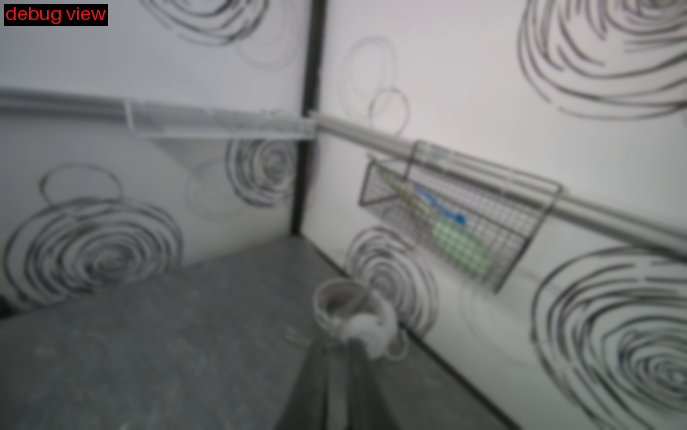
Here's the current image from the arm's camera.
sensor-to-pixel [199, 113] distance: 58.2 cm
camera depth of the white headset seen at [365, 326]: 50.3 cm
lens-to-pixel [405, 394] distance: 48.7 cm
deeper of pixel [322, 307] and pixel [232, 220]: Pixel [232, 220]
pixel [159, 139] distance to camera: 58.8 cm
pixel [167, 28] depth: 52.0 cm
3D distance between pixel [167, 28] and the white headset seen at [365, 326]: 73.5 cm
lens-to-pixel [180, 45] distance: 54.4 cm
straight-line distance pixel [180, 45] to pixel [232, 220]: 45.6 cm
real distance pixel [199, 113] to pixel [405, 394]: 74.7 cm
